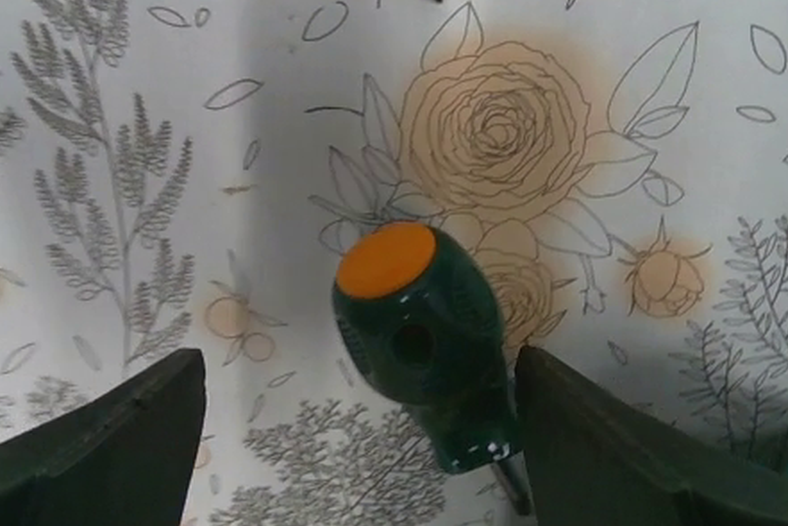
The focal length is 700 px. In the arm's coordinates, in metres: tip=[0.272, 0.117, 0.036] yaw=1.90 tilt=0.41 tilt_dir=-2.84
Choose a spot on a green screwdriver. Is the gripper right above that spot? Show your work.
Green screwdriver: at (413, 299)
Spot straight below the gripper: (358, 361)
Error right in the picture ≈ 0.011 m
Error up in the picture ≈ 0.019 m
Picture right, in the arm's axes = (cos(yaw), sin(yaw)) = (cos(1.90), sin(1.90)) = (-0.323, 0.946)
Picture up, in the arm's axes = (-sin(yaw), cos(yaw)) = (-0.946, -0.323)
Move = error right × picture right + error up × picture up = 0.011 × (-0.323, 0.946) + 0.019 × (-0.946, -0.323) = (-0.022, 0.004) m
New position = tip + move = (0.272, 0.117) + (-0.022, 0.004) = (0.250, 0.121) m
Distance to move = √((-0.022)² + 0.004²) = 0.022 m
Lined up (within 0.02 m)? 0.022 ≥ 0.02, so no
